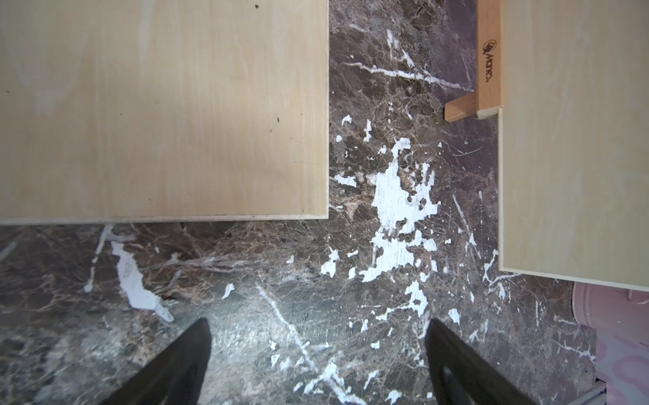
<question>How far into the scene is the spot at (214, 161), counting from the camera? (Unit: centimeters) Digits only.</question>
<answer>14.6</answer>
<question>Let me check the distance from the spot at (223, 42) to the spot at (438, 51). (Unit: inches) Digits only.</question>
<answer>9.5</answer>
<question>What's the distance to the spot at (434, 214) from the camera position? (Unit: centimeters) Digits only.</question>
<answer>25.3</answer>
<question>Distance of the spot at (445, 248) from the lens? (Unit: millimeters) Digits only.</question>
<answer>261</answer>
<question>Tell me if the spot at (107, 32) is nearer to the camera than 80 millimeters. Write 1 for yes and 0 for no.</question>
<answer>0</answer>
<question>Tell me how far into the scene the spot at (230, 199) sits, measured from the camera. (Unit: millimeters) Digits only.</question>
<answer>150</answer>
